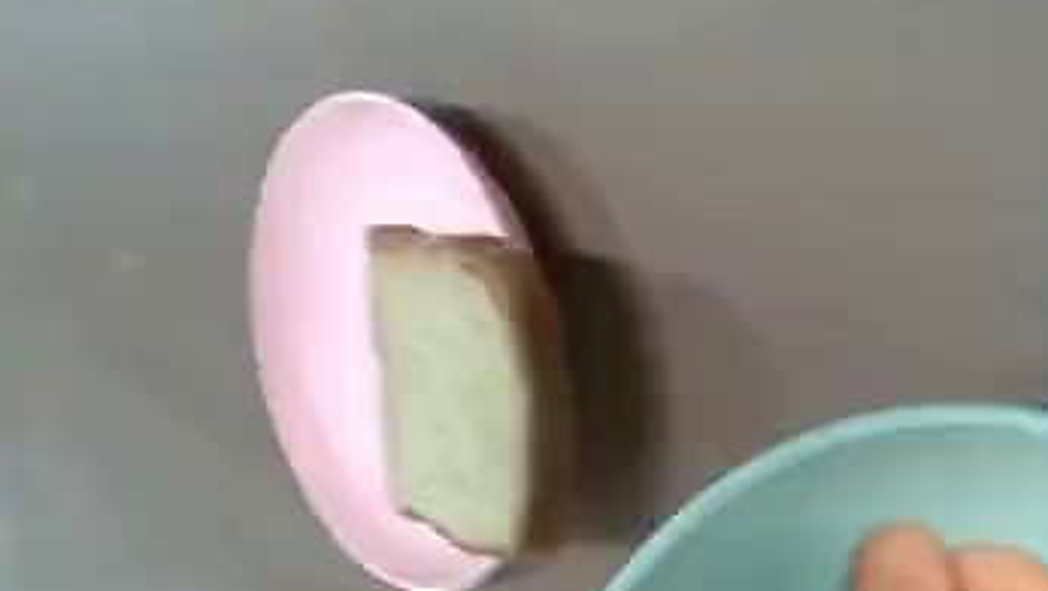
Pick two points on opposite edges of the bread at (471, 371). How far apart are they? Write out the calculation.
Physical size ≈ 10.5 cm
Opposite edges: (459, 236), (488, 553)
Size in pixels = √((488 - 459)² + (553 - 236)²) = 318 px
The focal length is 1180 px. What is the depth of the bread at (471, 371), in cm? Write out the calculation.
Depth = focal length × physical size / size in pixels = 1180 × 10.5 / 318 = 39.0 cm
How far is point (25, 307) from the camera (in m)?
0.86
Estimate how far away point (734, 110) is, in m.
0.35
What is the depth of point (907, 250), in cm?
31.4
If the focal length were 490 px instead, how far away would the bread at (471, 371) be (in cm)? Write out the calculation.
Depth = focal length × physical size / size in pixels = 490 × 10.5 / 318 = 16.2 cm
